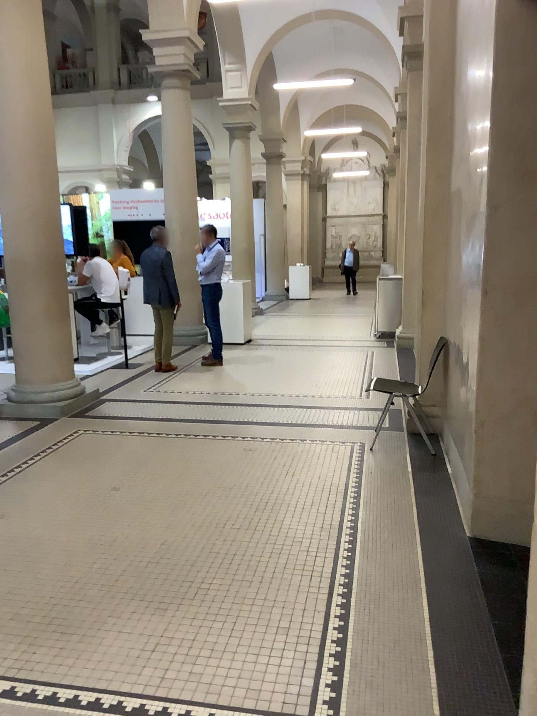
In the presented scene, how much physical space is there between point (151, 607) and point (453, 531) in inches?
62.4

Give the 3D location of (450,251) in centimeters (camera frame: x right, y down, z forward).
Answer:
(130, -75, 428)

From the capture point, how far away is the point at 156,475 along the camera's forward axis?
4.00m

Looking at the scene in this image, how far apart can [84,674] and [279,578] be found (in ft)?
3.05

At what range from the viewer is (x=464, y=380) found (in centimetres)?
407

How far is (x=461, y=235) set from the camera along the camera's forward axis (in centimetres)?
410

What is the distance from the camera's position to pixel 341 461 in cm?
421

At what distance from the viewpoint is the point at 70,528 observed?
3260 mm

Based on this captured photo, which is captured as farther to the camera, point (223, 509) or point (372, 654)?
point (223, 509)

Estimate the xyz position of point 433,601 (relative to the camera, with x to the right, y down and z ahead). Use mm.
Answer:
(695, 1040, 2523)

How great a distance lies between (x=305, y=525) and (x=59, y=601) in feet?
4.25

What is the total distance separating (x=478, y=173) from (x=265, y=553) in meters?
2.71

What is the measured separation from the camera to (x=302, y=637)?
90.9 inches

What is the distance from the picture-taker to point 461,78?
12.0 feet

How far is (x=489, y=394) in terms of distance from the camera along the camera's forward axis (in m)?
2.98

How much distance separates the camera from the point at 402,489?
12.1 ft

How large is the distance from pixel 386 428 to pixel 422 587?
2.36 m

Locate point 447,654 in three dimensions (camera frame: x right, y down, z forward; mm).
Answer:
(658, 1105, 2203)

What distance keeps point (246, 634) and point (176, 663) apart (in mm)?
293
